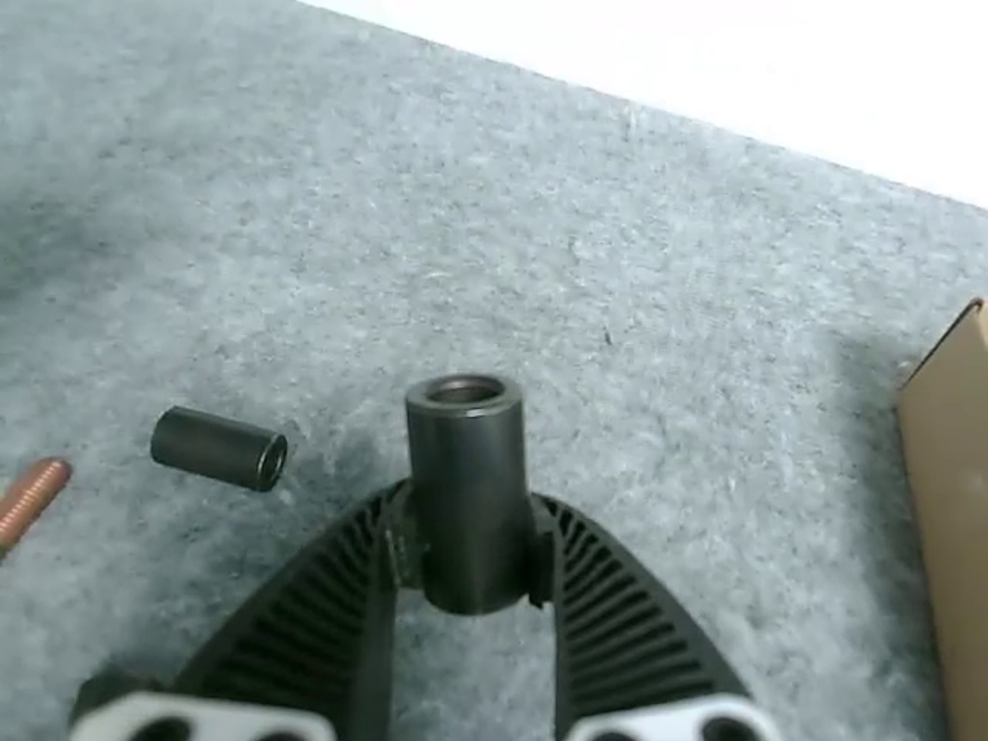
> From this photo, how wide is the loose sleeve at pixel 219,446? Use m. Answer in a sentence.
Side to side, the width of the loose sleeve at pixel 219,446 is about 0.017 m.
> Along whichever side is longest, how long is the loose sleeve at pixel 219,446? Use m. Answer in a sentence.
The longest visible dimension of the loose sleeve at pixel 219,446 is 0.037 m.
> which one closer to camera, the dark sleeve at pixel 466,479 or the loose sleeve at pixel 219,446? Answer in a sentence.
In the comparison between the dark sleeve at pixel 466,479 and the loose sleeve at pixel 219,446, the closer to the camera is the dark sleeve.
